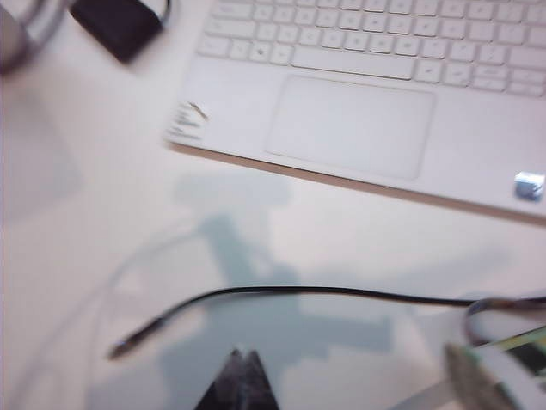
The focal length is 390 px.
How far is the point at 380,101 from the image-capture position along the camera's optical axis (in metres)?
0.284

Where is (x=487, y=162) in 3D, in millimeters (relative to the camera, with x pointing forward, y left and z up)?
(252, -139, 28)

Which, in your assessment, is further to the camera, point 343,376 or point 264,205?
point 264,205

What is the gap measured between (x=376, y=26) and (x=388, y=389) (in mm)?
259

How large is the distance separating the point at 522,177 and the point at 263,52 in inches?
8.38

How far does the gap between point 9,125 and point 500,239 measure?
1.450 ft

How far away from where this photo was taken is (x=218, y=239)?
0.975 feet

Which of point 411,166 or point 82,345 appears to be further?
point 82,345

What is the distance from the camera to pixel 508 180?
9.66 inches

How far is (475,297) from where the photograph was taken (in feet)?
0.780

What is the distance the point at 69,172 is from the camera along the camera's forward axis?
1.167ft

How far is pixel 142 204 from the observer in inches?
12.81

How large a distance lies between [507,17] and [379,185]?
0.500 feet

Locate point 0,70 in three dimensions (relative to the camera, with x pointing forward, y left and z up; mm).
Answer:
(407, 282, 139)

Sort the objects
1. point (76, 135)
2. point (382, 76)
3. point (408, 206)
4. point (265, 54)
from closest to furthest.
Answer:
point (408, 206), point (382, 76), point (265, 54), point (76, 135)

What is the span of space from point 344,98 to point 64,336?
0.286 metres

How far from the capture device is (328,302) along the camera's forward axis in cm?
26.2

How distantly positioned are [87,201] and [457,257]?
0.295 metres

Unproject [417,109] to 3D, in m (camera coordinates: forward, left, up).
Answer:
(0.275, -0.102, 0.067)

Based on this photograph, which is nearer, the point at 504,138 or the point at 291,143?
the point at 504,138

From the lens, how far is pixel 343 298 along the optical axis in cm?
26.0

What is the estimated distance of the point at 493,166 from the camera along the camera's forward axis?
250mm

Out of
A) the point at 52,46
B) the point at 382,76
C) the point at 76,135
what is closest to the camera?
the point at 382,76
